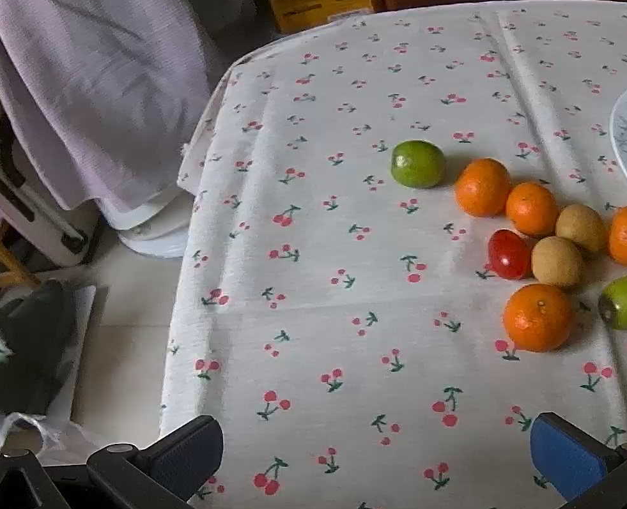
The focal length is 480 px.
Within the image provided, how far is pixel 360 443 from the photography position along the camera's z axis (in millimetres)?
197

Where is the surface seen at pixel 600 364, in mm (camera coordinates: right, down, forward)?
(130, 48, 184)

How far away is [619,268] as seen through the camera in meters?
0.207

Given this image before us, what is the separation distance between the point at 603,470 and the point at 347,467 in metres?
0.129

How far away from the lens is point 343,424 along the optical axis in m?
0.204

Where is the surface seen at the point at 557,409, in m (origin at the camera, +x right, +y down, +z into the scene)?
(0.105, 0.066, 0.180)

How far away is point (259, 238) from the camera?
0.284 meters

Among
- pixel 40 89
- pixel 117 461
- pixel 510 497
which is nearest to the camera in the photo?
pixel 117 461

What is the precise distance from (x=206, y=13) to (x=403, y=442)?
1.742ft

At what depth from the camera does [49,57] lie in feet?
1.569

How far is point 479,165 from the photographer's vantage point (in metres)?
0.240

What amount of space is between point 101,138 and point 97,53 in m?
0.112

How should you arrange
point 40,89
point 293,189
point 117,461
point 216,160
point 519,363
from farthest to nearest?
point 40,89 → point 216,160 → point 293,189 → point 519,363 → point 117,461

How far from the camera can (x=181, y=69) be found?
1.773 feet

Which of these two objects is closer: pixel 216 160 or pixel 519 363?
pixel 519 363

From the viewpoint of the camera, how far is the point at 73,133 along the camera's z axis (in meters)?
0.540

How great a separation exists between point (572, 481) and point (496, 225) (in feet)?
0.569

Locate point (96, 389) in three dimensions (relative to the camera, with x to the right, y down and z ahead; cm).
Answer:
(-33.7, 19.6, 65.6)

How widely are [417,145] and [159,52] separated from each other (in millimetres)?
400

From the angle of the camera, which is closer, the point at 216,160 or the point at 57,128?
the point at 216,160

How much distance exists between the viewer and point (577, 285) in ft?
0.686

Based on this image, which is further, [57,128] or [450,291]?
[57,128]

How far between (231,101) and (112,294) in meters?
0.500
